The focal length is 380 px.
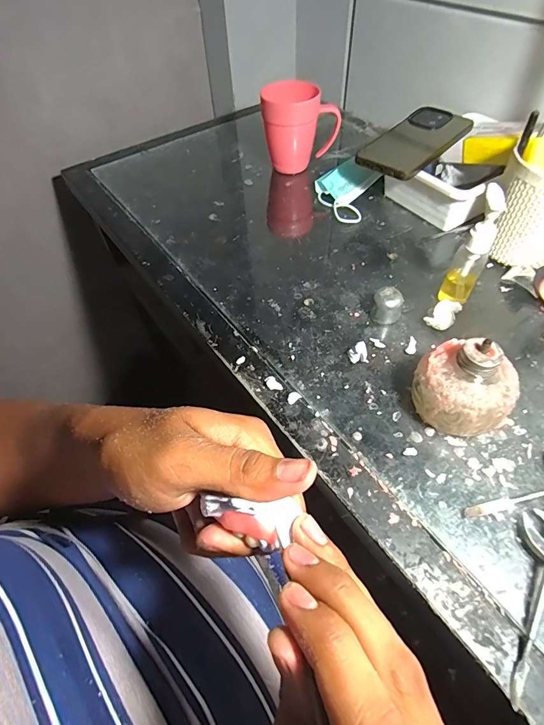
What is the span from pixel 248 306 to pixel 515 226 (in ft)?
0.957

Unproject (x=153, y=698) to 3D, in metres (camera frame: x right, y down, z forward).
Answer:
(-0.067, 0.189, 0.215)

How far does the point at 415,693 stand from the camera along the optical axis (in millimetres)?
125

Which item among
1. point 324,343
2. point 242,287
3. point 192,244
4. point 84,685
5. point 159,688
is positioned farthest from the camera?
point 192,244

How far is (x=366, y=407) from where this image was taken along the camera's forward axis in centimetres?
34.3

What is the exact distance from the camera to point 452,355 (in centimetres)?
30.7

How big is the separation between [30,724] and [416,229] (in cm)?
54.4

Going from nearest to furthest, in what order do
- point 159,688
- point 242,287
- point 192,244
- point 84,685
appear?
point 84,685 → point 159,688 → point 242,287 → point 192,244

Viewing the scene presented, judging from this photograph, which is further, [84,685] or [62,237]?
[62,237]

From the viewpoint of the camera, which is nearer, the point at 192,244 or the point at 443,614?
the point at 443,614

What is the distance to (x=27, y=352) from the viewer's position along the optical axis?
0.809 meters

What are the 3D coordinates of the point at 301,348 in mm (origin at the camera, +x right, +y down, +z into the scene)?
(30, -14, 383)

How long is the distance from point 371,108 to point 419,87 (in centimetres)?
8.5

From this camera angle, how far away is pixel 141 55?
66.0 cm

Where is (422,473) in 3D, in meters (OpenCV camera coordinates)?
(0.119, 0.088, 0.304)

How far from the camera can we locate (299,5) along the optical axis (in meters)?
0.647

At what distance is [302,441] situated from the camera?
328 mm

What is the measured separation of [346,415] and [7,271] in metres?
0.704

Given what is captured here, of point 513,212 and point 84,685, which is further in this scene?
point 513,212

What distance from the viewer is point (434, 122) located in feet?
1.636

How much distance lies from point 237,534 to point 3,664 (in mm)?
125

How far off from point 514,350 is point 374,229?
0.734 feet

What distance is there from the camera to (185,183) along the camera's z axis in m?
0.566
